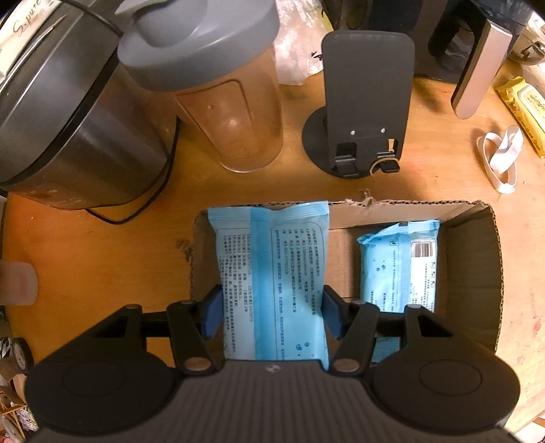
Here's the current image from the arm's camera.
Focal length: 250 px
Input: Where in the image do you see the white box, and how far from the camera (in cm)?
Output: white box not found
Input: At which pixel can you see the black phone stand, and how far away, in cm?
Output: 360,112, 16.0 cm
Input: Could you tell me how far apart the point at 240,124 and the point at 310,241 really are (cm)? Leave out the unit.
Output: 9.0
Input: How far does the open cardboard box @ 477,272 lie from the point of view of this shot (cm)? Leave out the unit.
Output: 15.9
Input: How far from the camera would you say the point at 75,191 is (cm)? Leave out the unit.
Output: 16.6
